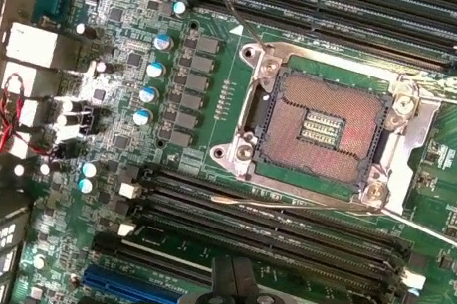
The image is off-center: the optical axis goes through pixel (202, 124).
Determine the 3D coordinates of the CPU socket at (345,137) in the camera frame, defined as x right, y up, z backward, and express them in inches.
[2.9, -0.3, -8.0]
